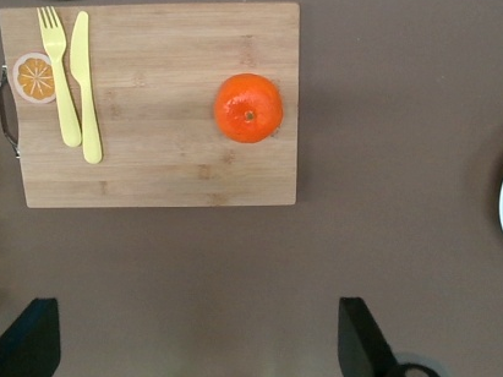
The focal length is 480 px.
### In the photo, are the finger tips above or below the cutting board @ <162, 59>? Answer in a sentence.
In the photo, the finger tips are below the cutting board @ <162, 59>.

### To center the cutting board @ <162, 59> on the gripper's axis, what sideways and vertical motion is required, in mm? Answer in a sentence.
Relative to where the gripper currently aims, the cutting board @ <162, 59> lies 66 mm to the left and 107 mm up.

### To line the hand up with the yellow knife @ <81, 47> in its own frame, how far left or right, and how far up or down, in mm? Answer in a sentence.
To line the gripper up with the yellow knife @ <81, 47> in its own frame, it should move 154 mm to the left and 121 mm up.

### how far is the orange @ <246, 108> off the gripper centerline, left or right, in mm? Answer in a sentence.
The arm's lateral step to align the jaws with the orange @ <246, 108> is 26 mm to the right.

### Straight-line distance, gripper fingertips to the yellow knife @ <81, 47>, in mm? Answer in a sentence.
The distance separating the yellow knife @ <81, 47> from the fingertips is 417 mm.

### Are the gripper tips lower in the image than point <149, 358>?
No.

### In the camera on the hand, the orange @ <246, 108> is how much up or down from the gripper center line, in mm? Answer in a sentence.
In the wrist view, the vertical jog that puts the tool tip in line with the orange @ <246, 108> is 55 mm up.

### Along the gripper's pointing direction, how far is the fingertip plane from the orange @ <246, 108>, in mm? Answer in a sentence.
The orange @ <246, 108> lies ahead of the gripper tips, along the gripper axis, by 325 mm.

